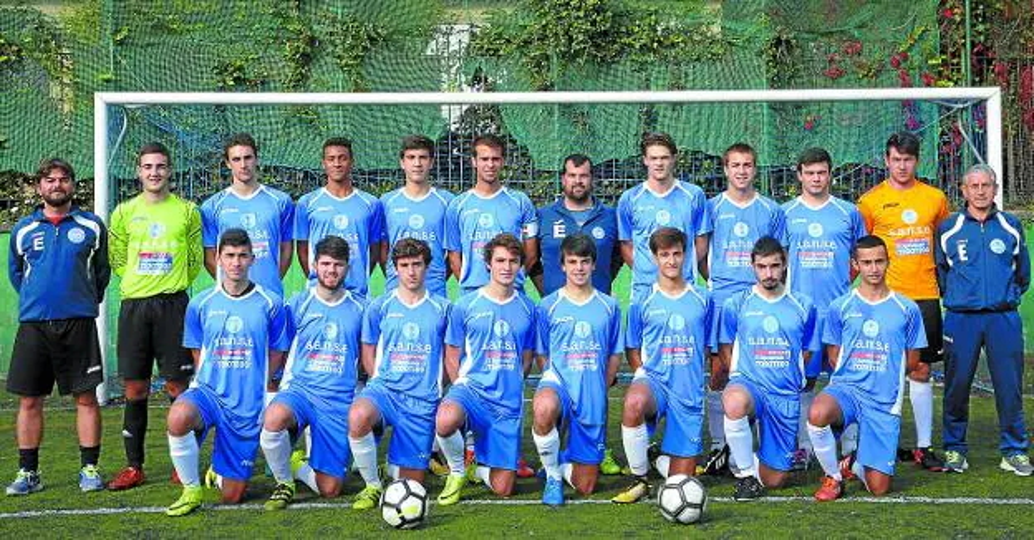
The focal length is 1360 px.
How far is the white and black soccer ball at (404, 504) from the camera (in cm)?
554.7
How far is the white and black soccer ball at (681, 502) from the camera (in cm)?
558.6
